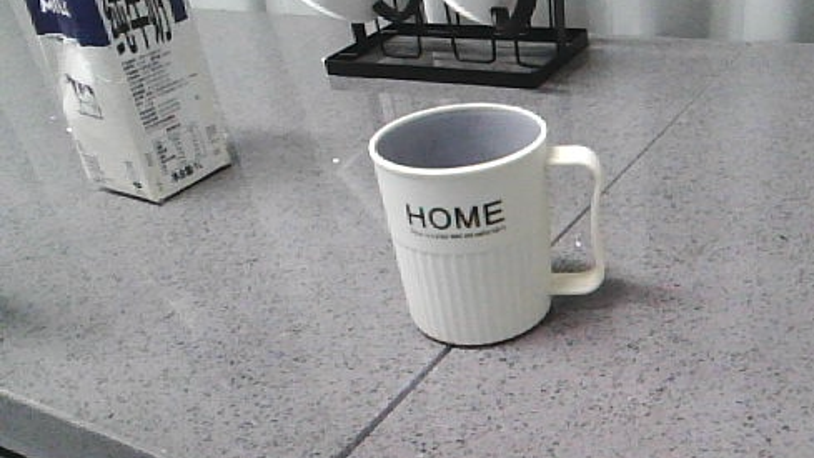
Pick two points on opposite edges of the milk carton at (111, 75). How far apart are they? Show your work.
Physical span ≈ 9.5 cm
Endpoints: (61, 93), (200, 46)
Span in pixels = √((200 − 61)² + (93 − 46)²) = 147 px
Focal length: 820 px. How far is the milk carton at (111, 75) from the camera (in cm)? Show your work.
Distance from the camera = focal length × physical span / span in pixels = 820 × 9.5 / 147 = 53.0 cm
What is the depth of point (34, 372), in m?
0.427
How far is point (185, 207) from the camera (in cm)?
57.8
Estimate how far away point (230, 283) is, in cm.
48.5
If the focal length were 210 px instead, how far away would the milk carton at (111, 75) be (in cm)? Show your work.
Distance from the camera = focal length × physical span / span in pixels = 210 × 9.5 / 147 = 13.6 cm
